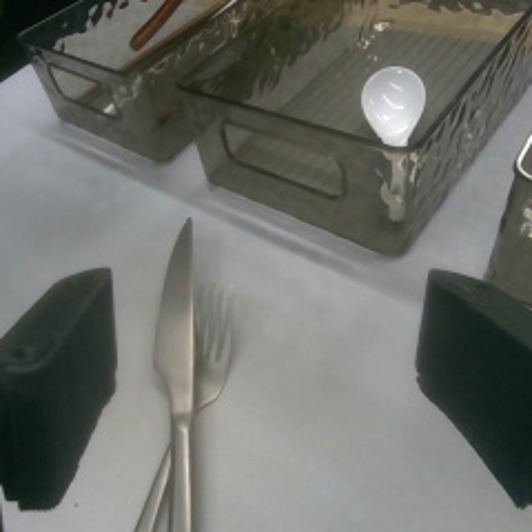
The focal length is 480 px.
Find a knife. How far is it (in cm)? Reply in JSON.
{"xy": [176, 311], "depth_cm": 25.9}
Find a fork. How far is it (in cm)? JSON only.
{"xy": [216, 304], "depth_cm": 27.7}
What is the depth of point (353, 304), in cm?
25.9
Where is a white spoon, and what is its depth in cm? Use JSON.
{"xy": [395, 89], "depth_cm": 33.6}
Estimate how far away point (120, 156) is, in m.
0.390
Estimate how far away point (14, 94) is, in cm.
49.8
